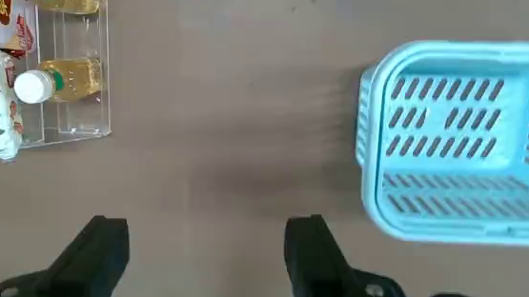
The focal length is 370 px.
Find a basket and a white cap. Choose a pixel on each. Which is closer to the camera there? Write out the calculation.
Basket: pixel (446, 120), depth ~ 58.8 cm
White cap: pixel (33, 87), depth ~ 44.9 cm
Compare the depths: 44.9 < 58.8
Answer: white cap
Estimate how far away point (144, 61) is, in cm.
59.9
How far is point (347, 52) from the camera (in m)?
0.58
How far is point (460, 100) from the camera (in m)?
0.58
